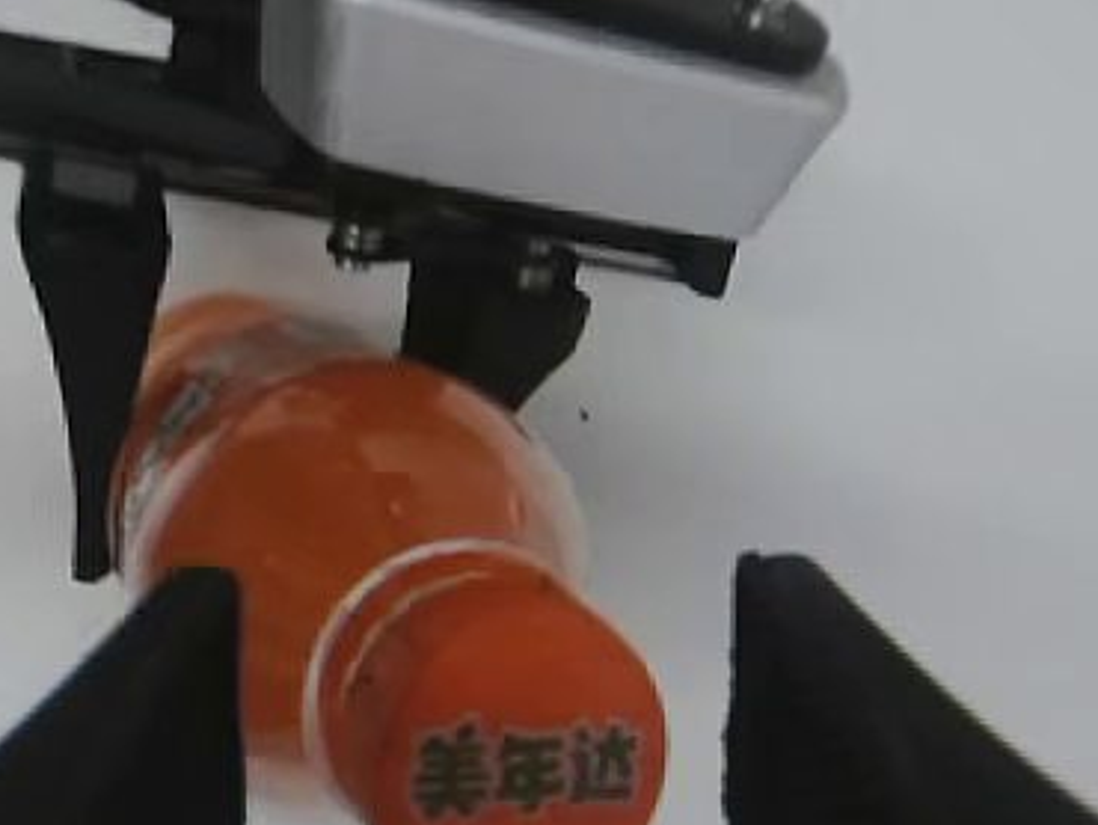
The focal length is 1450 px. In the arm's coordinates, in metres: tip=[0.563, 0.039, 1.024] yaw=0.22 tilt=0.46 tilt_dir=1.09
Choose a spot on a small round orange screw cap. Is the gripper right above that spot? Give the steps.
Small round orange screw cap: at (523, 758)
Spot straight below the gripper: (443, 629)
Error right in the picture ≈ 0.007 m
Error up in the picture ≈ -0.012 m
Picture right, in the arm's axes = (cos(yaw), sin(yaw)) = (cos(0.22), sin(0.22)) = (0.976, 0.218)
Picture up, in the arm's axes = (-sin(yaw), cos(yaw)) = (-0.218, 0.976)
Move = error right · picture right + error up · picture up = 0.007 · (0.976, 0.218) + (-0.012) · (-0.218, 0.976) = (0.009, -0.010) m
Target = tip + move = (0.563, 0.039) + (0.009, -0.010) = (0.572, 0.029) m
Length of the move = √(0.009² + (-0.010)²) = 0.013 m
Lined up (within 0.02 m)? 0.013 < 0.02, so yes
